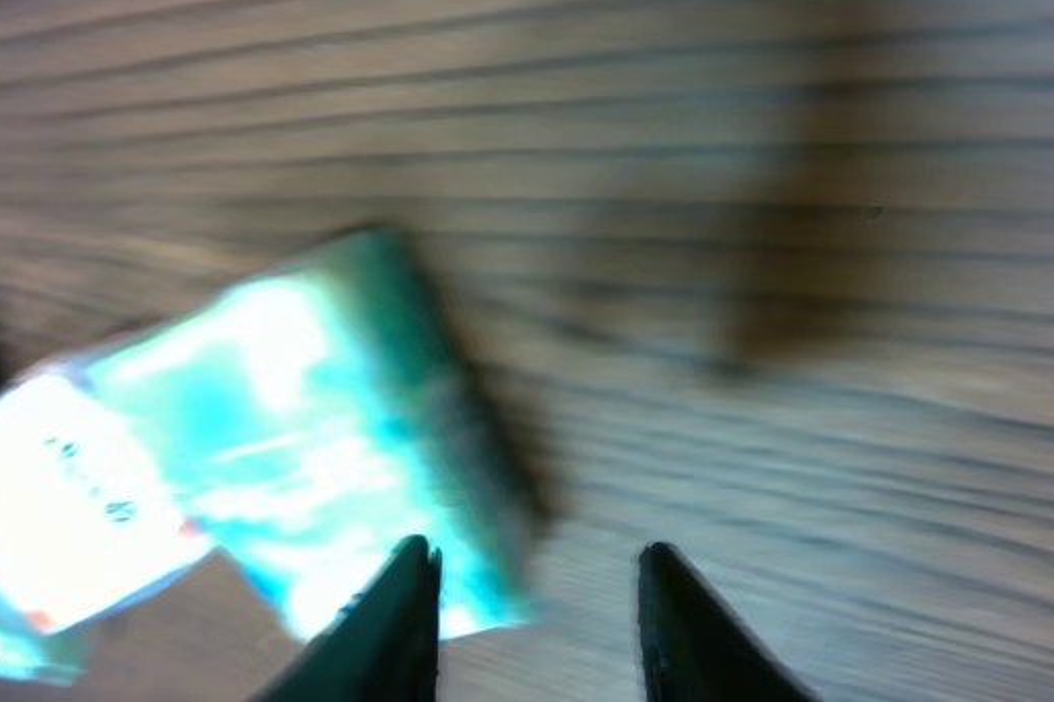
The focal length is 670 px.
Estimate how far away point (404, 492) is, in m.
0.111
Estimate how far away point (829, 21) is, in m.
0.087
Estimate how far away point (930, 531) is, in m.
0.110
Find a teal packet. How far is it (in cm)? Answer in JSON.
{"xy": [297, 398], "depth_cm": 10.8}
